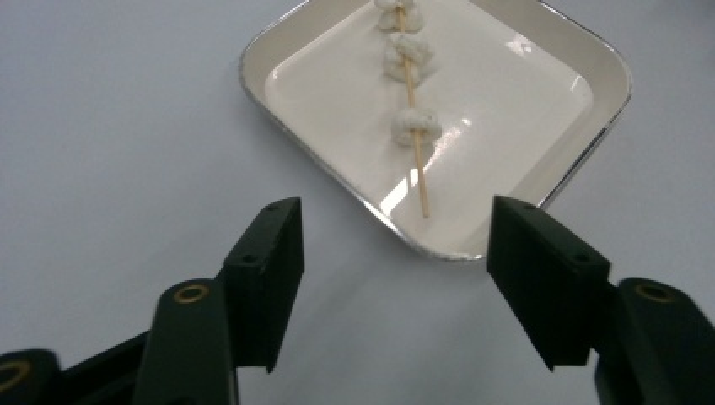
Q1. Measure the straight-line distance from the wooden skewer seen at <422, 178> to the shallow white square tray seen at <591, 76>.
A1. 11.2 centimeters

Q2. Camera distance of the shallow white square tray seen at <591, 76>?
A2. 19.1 centimeters

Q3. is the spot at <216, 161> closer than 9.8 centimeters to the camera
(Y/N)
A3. N

